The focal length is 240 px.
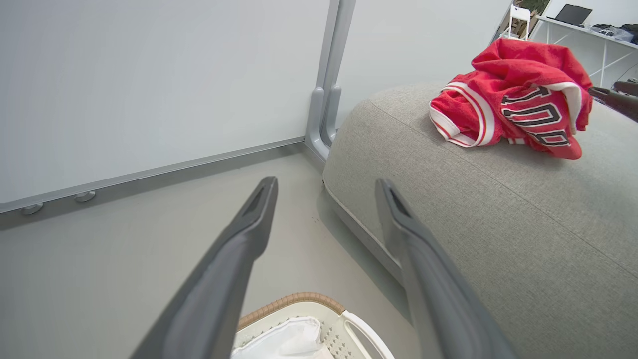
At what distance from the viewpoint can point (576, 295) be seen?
0.262 meters

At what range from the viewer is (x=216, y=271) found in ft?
0.230

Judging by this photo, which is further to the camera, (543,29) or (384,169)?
(543,29)

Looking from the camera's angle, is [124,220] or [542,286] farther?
[124,220]

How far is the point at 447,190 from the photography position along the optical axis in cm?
35.2

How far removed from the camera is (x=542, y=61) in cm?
32.0

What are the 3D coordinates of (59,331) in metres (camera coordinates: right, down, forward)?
(-0.434, 0.236, 0.371)

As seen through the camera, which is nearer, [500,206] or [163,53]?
[500,206]

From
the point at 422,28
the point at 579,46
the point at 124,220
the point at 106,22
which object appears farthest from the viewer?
the point at 579,46

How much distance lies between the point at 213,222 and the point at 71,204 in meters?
0.337

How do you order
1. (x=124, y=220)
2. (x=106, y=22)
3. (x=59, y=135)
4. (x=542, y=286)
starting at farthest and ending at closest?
(x=124, y=220) → (x=59, y=135) → (x=106, y=22) → (x=542, y=286)

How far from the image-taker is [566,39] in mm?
2458

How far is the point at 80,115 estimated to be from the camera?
1.434 ft

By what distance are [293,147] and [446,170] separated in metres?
0.623

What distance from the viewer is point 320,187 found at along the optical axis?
75.6 centimetres

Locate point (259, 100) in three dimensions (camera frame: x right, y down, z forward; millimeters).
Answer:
(-157, -237, 634)

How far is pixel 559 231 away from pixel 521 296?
9.5 centimetres

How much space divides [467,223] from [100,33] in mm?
655

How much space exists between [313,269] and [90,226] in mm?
509

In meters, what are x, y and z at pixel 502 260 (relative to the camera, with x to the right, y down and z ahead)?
(0.240, 0.092, 0.311)

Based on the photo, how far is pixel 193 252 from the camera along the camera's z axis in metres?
0.525

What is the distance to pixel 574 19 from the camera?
7.799 feet

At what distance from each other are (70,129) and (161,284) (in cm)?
34.6
